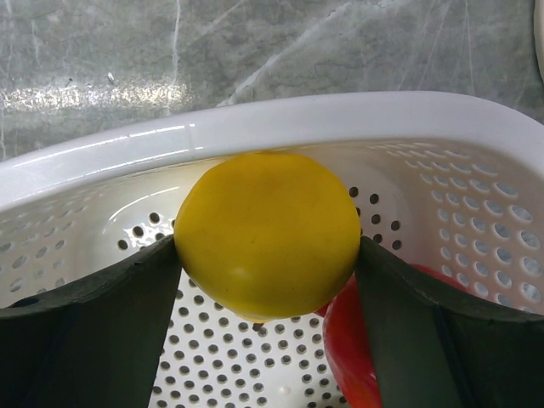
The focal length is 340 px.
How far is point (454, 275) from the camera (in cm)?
17.4
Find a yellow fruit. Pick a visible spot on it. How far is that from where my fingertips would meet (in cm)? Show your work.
Where the fingertips would meet: at (266, 243), depth ≈ 14.9 cm
Yellow fruit: at (267, 231), depth ≈ 12.0 cm
Ahead = object depth - fingertip depth = 12.0 - 14.9 = -2.9 cm
Right of the fingertips ≈ 0.1 cm
Down from the fingertips ≈ -0.8 cm
Total distance = sqrt(ahead^2 + right^2 + down^2) = sqrt((-2.9)^2 + 0.1^2 + (-0.8)^2) = 3.0 cm
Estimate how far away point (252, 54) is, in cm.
16.0
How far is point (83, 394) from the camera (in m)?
0.077
